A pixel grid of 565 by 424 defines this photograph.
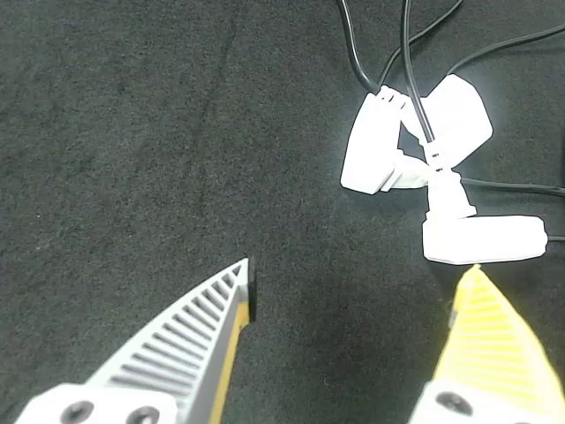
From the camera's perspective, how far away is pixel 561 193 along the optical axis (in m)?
0.228

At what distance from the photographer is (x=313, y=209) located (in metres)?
0.214

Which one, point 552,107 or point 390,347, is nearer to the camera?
point 390,347

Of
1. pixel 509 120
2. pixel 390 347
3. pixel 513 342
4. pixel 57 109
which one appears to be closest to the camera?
pixel 513 342

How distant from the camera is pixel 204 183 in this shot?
216 mm

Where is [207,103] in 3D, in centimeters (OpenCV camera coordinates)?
(-3.9, -6.1, 23.7)

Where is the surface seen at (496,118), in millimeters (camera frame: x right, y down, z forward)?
(138, -55, 249)

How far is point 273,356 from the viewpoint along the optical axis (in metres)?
0.183

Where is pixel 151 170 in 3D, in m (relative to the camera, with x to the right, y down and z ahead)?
(-0.065, -0.020, 0.217)

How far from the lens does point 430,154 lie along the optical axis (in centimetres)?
21.2

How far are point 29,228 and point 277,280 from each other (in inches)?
4.91

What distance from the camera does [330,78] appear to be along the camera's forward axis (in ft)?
0.829

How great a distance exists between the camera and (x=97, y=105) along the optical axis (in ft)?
0.757

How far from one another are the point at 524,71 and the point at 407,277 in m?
0.173

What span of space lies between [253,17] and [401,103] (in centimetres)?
12.6

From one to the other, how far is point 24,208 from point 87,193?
31mm

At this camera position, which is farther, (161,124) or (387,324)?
(161,124)

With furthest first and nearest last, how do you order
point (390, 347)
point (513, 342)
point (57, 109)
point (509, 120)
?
point (509, 120), point (57, 109), point (390, 347), point (513, 342)

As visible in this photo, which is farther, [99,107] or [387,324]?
[99,107]

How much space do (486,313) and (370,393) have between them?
98mm

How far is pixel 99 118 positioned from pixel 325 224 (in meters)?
0.139

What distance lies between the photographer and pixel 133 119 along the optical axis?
0.229 m

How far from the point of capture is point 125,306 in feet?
0.614
